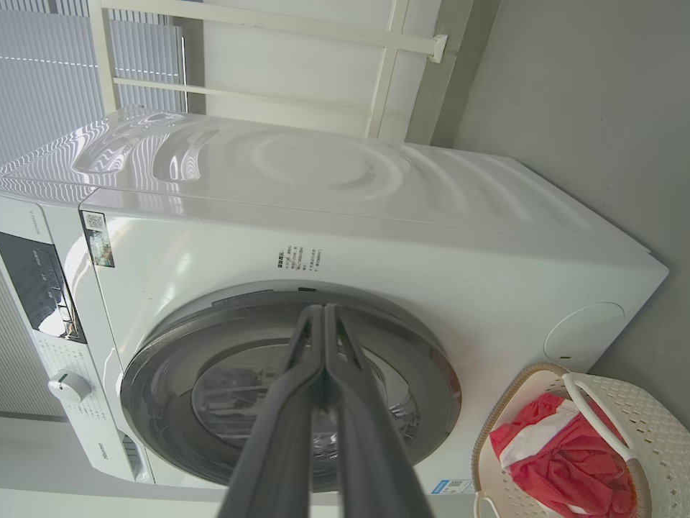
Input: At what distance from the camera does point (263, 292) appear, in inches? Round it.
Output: About 15 inches from the camera.
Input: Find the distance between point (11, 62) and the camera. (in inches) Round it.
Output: It's roughly 40 inches from the lens.
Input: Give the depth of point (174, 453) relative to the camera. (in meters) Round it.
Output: Approximately 0.51 meters.
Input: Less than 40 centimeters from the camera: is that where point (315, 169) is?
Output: no
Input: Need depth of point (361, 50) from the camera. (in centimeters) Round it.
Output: Roughly 118 centimeters from the viewpoint.
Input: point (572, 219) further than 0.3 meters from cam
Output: yes
